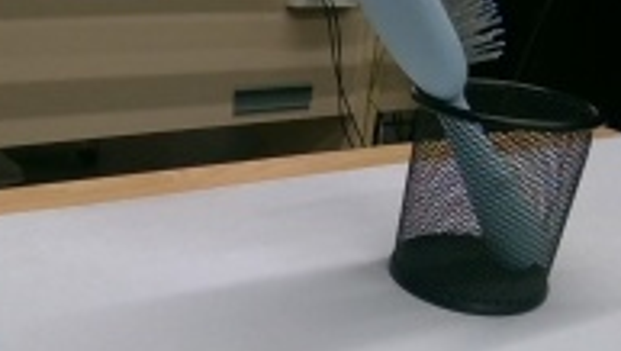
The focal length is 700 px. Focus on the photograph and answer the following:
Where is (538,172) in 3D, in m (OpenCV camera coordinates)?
(0.102, 0.000, 0.333)

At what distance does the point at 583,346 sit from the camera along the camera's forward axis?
0.34m

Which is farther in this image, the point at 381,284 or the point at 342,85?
the point at 342,85

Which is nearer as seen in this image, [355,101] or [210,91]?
[210,91]

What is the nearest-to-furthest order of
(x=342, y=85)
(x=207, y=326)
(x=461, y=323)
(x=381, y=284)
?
1. (x=207, y=326)
2. (x=461, y=323)
3. (x=381, y=284)
4. (x=342, y=85)

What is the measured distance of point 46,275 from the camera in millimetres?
345

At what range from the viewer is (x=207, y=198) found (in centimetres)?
46.5

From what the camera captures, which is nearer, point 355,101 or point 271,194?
point 271,194

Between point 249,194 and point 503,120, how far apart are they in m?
0.20

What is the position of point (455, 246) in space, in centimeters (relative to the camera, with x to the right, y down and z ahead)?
(6.9, 3.5, 34.8)

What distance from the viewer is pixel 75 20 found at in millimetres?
1395

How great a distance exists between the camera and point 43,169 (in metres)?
1.98

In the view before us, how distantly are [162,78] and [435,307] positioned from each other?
50.25 inches

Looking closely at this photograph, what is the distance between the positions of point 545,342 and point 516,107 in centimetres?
12.5

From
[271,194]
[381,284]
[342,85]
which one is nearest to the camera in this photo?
[381,284]

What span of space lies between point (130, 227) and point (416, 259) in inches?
6.68

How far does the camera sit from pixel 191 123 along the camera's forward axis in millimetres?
1615

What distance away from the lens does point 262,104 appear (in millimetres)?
1689

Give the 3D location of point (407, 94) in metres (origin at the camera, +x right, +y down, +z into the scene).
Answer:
(0.242, -0.204, 1.890)

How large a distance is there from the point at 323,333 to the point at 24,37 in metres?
1.23

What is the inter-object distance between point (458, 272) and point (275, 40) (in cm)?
134.9

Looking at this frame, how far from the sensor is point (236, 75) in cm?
162.7

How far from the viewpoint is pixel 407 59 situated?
0.33 m
